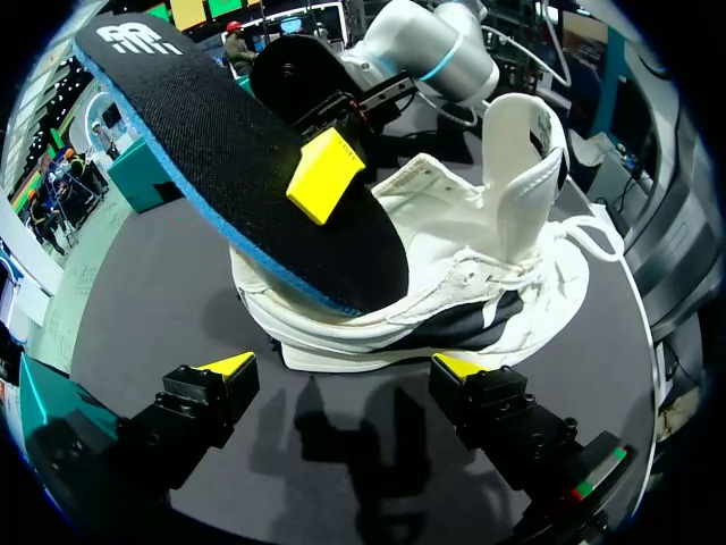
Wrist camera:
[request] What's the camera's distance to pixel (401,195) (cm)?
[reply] 13 cm.
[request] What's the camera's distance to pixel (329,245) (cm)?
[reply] 10 cm.
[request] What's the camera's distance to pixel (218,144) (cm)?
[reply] 6 cm.
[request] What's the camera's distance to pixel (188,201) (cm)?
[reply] 34 cm.
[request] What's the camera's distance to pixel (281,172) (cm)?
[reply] 9 cm.
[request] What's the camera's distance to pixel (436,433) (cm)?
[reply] 14 cm.
